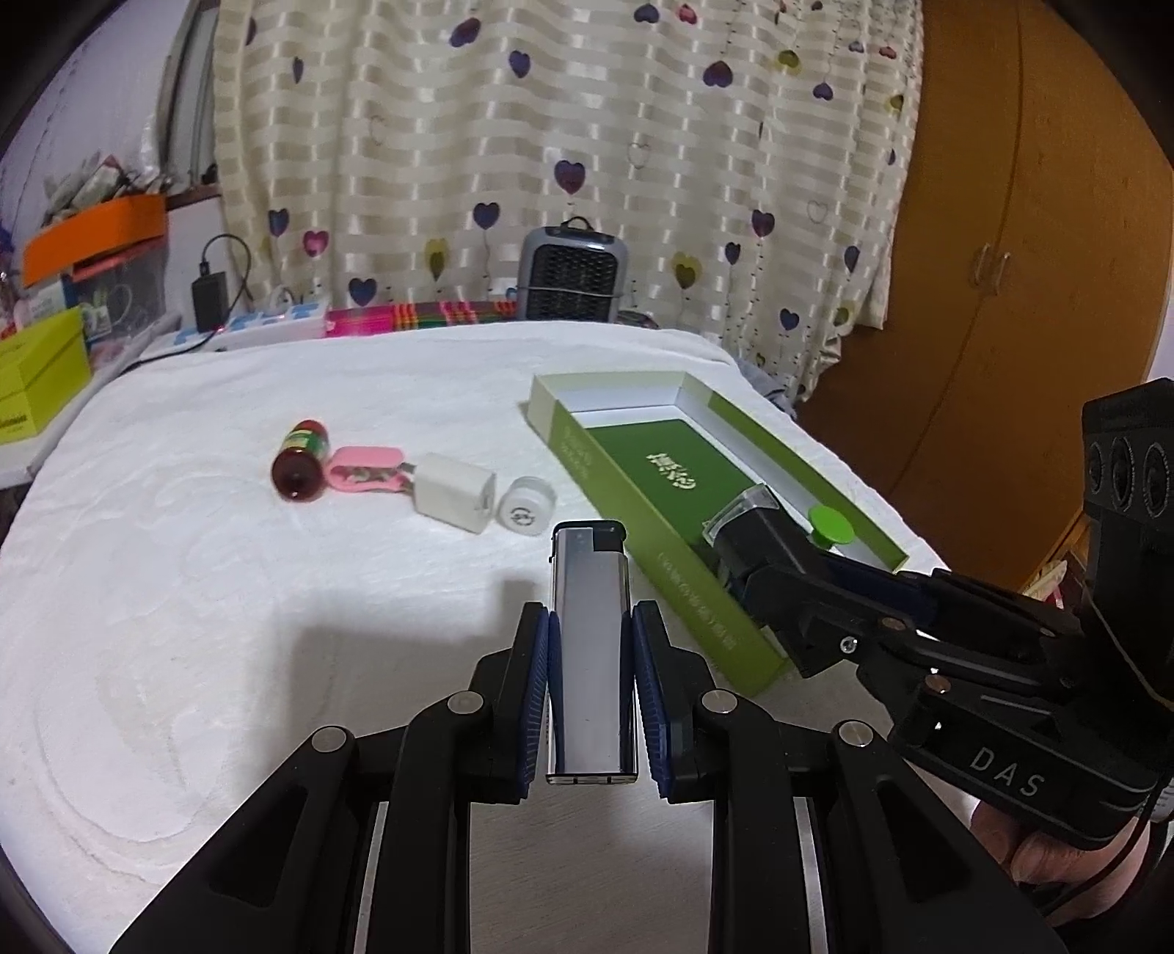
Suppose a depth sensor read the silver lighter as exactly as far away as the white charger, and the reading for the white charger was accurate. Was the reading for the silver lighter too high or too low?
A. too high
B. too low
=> A
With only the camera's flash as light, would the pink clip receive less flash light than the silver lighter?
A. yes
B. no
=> A
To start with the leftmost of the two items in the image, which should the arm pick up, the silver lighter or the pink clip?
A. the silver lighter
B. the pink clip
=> B
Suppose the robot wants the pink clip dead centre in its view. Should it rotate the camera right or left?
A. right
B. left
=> B
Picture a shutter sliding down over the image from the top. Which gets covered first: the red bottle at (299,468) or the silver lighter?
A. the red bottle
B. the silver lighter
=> A
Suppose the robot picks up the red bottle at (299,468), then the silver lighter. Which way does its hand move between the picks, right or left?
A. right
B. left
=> A
